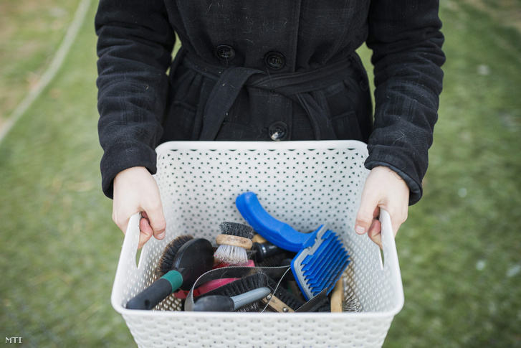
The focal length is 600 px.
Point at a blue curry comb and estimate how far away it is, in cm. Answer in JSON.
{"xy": [308, 247], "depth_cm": 68.1}
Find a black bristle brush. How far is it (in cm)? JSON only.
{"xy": [177, 271], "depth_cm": 61.1}
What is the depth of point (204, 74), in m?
0.720
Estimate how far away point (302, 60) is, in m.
0.680
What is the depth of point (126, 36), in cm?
70.4
